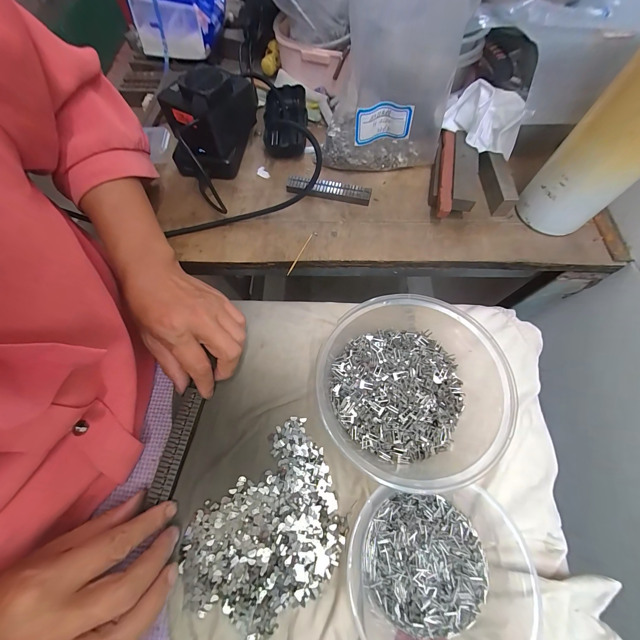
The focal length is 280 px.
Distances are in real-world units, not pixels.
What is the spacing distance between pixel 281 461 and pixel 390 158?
34.8cm

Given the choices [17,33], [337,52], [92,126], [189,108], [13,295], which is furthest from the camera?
[337,52]

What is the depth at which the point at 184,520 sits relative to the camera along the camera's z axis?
0.738 ft

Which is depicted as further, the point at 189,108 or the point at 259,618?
the point at 189,108

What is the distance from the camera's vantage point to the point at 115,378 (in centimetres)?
22.5

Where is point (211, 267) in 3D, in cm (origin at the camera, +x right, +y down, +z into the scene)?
(-12.0, -5.8, 30.4)

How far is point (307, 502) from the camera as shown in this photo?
22.7 centimetres

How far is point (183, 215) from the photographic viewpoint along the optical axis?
32.1 cm

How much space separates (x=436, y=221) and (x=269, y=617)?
1.257 ft

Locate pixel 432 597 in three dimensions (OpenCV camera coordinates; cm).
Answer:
(8.0, 19.8, 19.7)

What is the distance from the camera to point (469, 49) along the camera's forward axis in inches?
10.60

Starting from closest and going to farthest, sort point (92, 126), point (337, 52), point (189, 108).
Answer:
point (92, 126) < point (189, 108) < point (337, 52)

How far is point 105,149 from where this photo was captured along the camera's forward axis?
9.25 inches

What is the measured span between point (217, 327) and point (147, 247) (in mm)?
102

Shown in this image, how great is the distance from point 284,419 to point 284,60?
1.474ft

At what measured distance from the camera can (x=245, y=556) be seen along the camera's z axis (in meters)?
0.213

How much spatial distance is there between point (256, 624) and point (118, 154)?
1.284 ft

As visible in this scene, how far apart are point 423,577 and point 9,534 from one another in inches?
12.19

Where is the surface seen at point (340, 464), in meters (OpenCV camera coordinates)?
(0.018, 0.128, 0.243)

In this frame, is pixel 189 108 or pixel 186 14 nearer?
pixel 189 108

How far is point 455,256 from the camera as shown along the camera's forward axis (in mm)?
291

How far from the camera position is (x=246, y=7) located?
385 millimetres

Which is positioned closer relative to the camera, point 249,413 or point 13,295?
point 13,295
